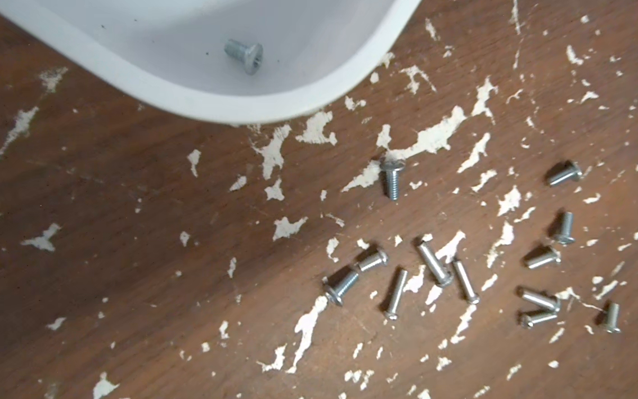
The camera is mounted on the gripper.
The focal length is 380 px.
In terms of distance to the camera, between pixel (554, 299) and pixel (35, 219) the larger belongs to pixel (554, 299).
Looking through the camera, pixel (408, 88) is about 6.6 inches away.
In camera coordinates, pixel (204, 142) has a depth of 6.0 inches.
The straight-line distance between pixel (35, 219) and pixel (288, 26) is 4.4 inches.
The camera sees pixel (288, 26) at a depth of 6.0 inches.
